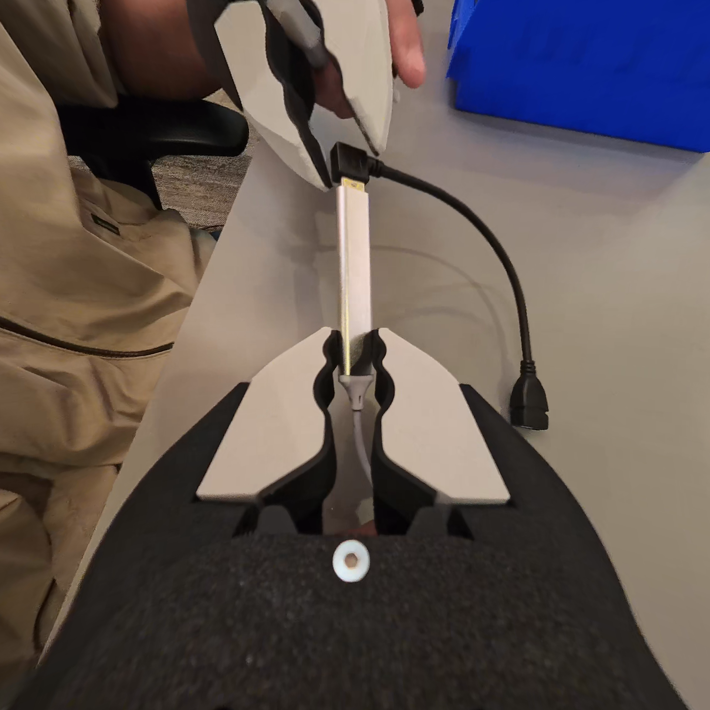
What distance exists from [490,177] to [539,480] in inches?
11.64

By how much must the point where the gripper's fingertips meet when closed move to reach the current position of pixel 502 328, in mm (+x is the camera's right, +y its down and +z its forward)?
(104, -9, 66)

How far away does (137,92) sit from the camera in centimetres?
32.0

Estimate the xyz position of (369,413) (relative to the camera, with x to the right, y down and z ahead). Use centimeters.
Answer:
(0.9, 3.6, 17.9)

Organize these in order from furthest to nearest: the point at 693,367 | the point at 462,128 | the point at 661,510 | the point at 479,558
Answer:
the point at 462,128 > the point at 693,367 > the point at 661,510 > the point at 479,558

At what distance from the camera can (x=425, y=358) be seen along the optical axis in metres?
0.106

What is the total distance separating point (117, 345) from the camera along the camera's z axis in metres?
0.271

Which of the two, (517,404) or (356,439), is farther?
(517,404)

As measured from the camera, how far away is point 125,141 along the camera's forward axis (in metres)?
0.322

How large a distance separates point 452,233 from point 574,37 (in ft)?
0.620

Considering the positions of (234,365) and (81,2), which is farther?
(81,2)

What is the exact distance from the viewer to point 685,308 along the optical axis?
22.6 centimetres

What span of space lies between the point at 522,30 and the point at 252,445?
376 mm

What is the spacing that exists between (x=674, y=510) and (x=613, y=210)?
24.4 cm

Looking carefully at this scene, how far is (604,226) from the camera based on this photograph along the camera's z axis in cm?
25.7

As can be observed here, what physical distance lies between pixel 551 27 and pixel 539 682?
15.49 inches

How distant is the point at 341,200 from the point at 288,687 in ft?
0.475

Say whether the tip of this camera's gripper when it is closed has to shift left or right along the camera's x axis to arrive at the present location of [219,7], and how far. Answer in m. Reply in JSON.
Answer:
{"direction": "left", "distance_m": 0.064}

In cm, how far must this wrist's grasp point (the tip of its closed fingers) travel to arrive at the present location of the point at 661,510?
19.8

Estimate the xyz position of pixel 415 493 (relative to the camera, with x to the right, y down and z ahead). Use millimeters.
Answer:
(14, 31, 67)

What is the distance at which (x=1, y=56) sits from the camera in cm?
20.6

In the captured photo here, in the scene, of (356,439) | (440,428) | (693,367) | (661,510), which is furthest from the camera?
(693,367)

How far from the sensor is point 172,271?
0.320 meters

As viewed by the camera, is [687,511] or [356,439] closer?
[356,439]

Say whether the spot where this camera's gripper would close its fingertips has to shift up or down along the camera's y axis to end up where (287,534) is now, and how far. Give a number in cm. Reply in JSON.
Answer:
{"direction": "down", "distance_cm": 4.4}

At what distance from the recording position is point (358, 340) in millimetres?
130

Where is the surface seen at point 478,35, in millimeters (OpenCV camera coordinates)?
(106, -274, 255)
